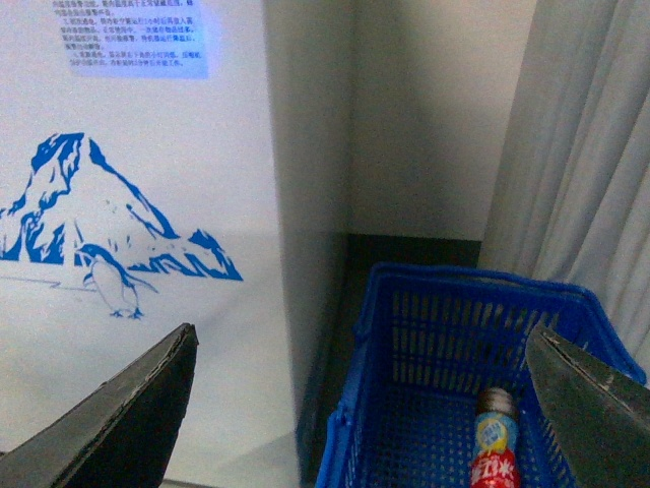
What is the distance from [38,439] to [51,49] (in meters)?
0.27

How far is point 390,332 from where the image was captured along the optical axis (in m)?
0.68

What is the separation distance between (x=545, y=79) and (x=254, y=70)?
0.63m

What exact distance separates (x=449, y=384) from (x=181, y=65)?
0.66 m

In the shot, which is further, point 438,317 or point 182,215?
point 438,317

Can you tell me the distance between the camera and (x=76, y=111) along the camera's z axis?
27.1cm

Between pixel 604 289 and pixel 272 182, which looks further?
pixel 604 289

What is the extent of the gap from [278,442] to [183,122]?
14.23 inches

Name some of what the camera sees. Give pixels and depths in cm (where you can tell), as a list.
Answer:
- fridge (132,103)
- pale curtain (589,154): 48.0 cm
- blue basket (477,281)
- drink (494,437): 58.7 cm

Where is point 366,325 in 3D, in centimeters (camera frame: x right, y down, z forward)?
(5.4, 10.3, 54.1)

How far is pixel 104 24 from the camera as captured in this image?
0.24 meters

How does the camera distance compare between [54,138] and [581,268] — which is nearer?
[54,138]

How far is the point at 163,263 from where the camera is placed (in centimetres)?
33.4

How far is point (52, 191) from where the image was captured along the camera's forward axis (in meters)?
0.31

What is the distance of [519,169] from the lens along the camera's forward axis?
2.723 ft

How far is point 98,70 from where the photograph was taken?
25.5cm

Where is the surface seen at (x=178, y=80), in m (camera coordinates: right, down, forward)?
(-0.093, -0.106, 0.253)

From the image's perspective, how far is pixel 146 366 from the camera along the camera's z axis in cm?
8.0
